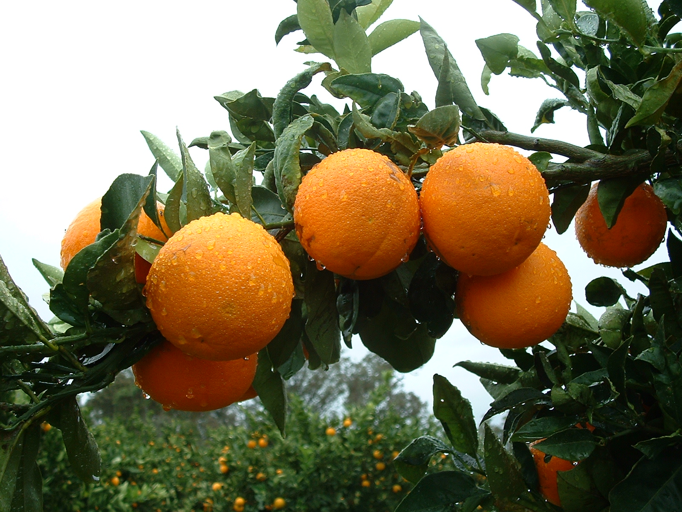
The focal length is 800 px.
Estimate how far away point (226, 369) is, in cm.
46.6
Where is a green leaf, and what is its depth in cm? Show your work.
Location: (322, 313)
Edge pixels: (312, 261), (329, 364)
Size in pixels = sqrt((329 - 312)**2 + (364 - 261)**2) = 104 px
Actual size ~ 6.3 cm
Depth = focal length * actual size / size in pixels = 800 * 6.3 / 104 = 48.5 cm
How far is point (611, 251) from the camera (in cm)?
57.9
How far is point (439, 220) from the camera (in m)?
0.435
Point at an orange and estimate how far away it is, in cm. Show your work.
Location: (220, 288)
Edge pixels: (166, 338), (273, 237)
Size in pixels = sqrt((273 - 166)**2 + (338 - 237)**2) = 147 px
Actual size ~ 7.5 cm
Depth = focal length * actual size / size in pixels = 800 * 7.5 / 147 = 40.8 cm
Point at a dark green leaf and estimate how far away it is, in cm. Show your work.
Location: (455, 72)
Edge pixels: (419, 18), (481, 120)
Size in pixels = sqrt((481 - 419)**2 + (120 - 18)**2) = 119 px
Actual size ~ 7.7 cm
Depth = focal length * actual size / size in pixels = 800 * 7.7 / 119 = 51.8 cm
